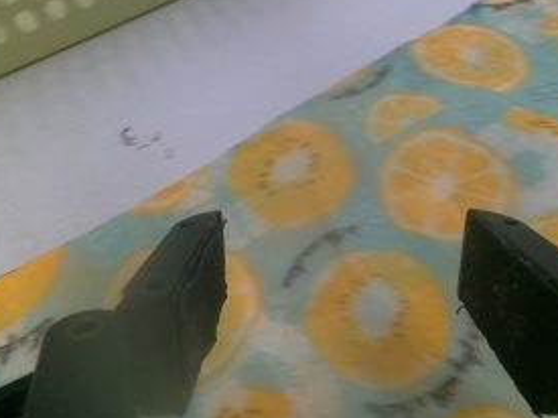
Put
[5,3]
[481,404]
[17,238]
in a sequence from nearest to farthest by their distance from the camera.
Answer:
1. [481,404]
2. [17,238]
3. [5,3]

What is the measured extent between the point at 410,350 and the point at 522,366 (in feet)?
0.21

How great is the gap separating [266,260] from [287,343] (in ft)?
0.10

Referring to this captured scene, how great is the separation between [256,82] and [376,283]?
117 mm

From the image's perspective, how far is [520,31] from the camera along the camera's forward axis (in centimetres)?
21.2

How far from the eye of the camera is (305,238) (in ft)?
0.53

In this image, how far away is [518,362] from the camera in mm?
77

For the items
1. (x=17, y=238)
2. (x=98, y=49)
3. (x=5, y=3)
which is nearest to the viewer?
(x=17, y=238)

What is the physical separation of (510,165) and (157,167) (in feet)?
0.47

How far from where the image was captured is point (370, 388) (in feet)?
0.43

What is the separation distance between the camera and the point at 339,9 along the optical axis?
0.788 ft

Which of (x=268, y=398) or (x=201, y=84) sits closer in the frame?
(x=268, y=398)

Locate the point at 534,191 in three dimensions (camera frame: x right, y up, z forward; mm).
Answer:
(97, 7, 161)

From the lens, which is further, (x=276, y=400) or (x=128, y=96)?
(x=128, y=96)

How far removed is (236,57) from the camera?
0.23m

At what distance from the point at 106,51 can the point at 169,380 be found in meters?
0.21

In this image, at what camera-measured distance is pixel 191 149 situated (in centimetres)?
19.4

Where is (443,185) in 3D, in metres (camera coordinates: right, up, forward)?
(0.063, 0.009, 0.166)

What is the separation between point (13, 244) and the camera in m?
0.18

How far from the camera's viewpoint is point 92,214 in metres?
0.18

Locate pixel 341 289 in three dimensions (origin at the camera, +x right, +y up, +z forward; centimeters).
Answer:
(2.2, -2.7, 15.0)
